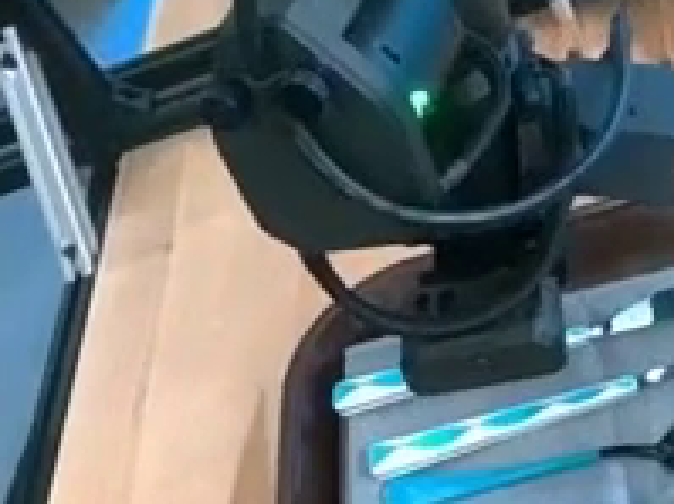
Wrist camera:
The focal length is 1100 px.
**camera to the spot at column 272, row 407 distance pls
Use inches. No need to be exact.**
It's roughly 22 in from the lens.

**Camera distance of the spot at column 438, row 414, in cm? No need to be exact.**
49 cm or so.

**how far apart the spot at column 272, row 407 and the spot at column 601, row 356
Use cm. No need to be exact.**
That's roughly 17 cm.

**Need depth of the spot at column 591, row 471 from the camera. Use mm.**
The spot at column 591, row 471 sits about 438 mm away.

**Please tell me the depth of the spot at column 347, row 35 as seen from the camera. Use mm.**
Close to 310 mm.

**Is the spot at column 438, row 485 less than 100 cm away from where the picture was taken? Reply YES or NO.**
YES.

